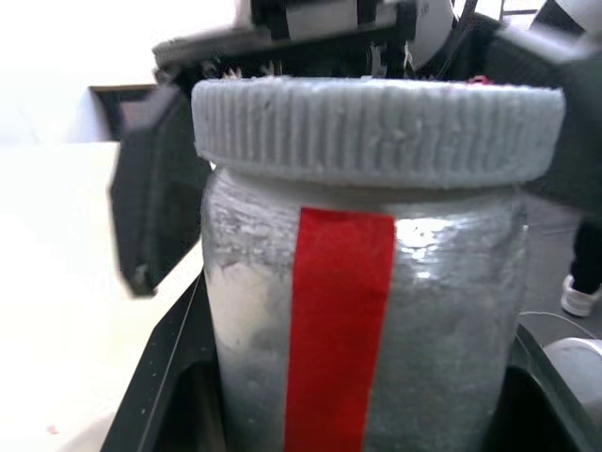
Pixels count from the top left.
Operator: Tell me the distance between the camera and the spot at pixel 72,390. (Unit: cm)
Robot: 25.0 centimeters
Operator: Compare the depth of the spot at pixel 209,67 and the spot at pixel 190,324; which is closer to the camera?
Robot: the spot at pixel 190,324
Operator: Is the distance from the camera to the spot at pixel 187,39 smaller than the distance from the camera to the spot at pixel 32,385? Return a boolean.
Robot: true
